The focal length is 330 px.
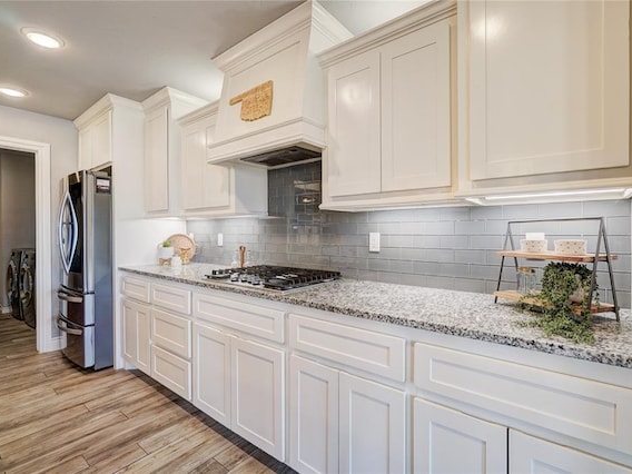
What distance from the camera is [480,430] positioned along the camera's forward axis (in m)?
1.03

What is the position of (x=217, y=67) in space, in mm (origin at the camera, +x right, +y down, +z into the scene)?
(-701, -1216, 2380)

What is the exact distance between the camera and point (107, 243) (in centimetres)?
305

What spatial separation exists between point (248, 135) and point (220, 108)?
44 centimetres

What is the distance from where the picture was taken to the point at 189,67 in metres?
2.49

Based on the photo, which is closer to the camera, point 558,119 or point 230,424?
point 558,119

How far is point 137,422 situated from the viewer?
2.19 meters

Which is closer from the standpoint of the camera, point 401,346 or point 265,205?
point 401,346

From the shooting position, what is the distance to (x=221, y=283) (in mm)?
2015

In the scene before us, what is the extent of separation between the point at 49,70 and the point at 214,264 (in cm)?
195

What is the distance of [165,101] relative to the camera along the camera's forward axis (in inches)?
116

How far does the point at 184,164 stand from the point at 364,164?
1853 millimetres

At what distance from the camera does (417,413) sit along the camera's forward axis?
1.17 m

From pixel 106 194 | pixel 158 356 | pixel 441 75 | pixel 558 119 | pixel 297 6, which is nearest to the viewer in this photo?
pixel 558 119

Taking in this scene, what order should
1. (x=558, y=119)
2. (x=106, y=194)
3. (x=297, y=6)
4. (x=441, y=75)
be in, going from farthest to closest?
(x=106, y=194), (x=297, y=6), (x=441, y=75), (x=558, y=119)

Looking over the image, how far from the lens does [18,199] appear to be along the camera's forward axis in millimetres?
5274

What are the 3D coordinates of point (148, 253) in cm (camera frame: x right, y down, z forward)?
(-164, 16, 331)

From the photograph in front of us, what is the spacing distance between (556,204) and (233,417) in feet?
6.58

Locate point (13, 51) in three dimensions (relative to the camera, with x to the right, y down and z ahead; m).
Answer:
(-2.04, -1.25, 2.31)

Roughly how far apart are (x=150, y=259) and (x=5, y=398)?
143cm

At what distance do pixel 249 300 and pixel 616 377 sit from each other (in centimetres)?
150

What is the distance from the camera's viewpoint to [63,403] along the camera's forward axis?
247 centimetres

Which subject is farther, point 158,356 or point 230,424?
point 158,356
